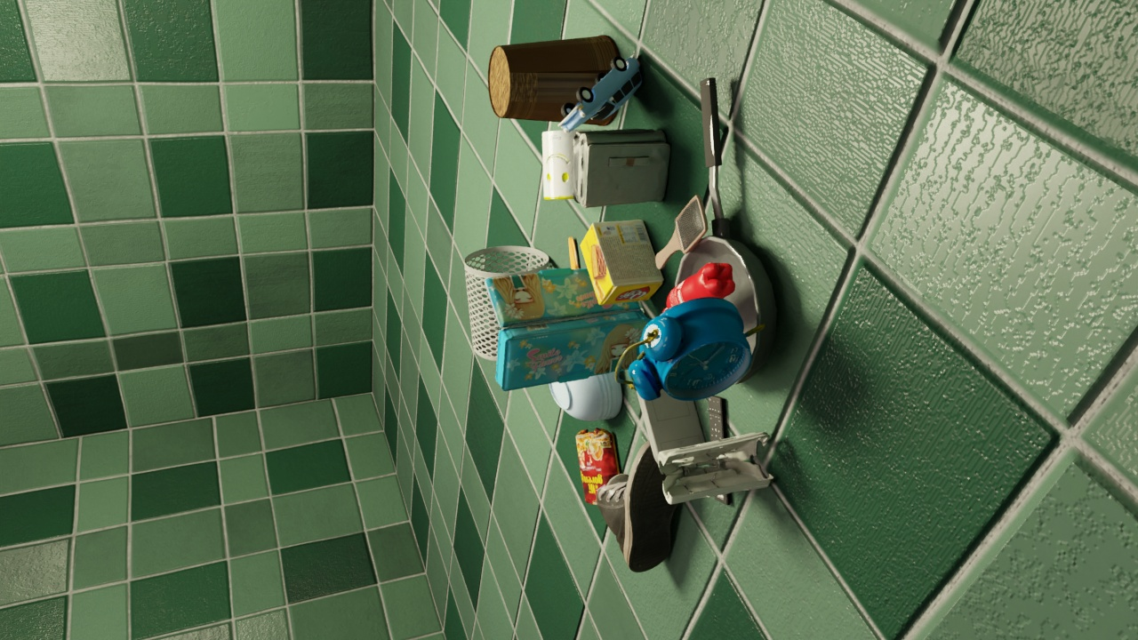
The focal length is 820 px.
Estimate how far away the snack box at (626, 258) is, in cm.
116.2
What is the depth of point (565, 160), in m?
1.25
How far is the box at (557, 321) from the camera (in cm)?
117.5
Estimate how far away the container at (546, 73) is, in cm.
120.4
